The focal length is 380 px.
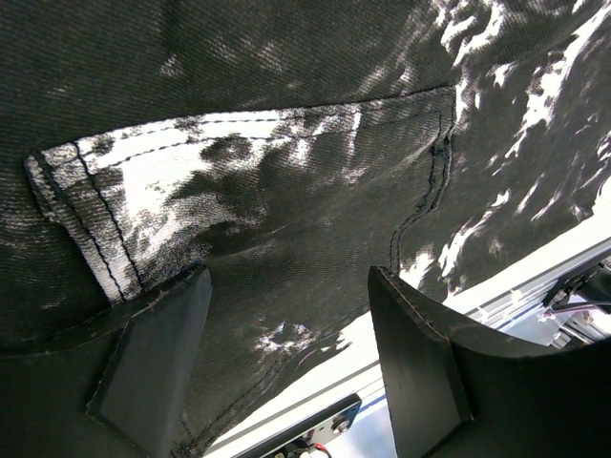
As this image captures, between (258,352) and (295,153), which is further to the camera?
(258,352)

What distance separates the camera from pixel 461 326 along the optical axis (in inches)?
3.35

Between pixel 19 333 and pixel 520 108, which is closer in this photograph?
pixel 19 333

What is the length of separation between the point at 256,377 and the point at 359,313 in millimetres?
77

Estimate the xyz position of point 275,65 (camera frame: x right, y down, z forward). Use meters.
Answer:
(-0.007, -0.050, 0.112)

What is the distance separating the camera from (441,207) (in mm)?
217

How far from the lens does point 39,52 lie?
3.16 inches

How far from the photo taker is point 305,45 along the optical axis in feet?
0.37

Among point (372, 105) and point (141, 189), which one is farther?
point (372, 105)

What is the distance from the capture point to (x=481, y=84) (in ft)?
0.57

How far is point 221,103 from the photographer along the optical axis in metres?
0.11

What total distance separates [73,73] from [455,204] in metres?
0.20

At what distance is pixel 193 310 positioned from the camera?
0.434 feet

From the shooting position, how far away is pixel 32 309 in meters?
0.11

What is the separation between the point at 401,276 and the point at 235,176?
0.15 meters

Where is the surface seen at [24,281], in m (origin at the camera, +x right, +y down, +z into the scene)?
(-0.078, 0.014, 0.105)

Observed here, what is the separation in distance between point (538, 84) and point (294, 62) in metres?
0.16

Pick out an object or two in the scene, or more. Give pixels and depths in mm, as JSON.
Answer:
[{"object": "stitched back pocket", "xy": [267, 181], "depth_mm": 131}]
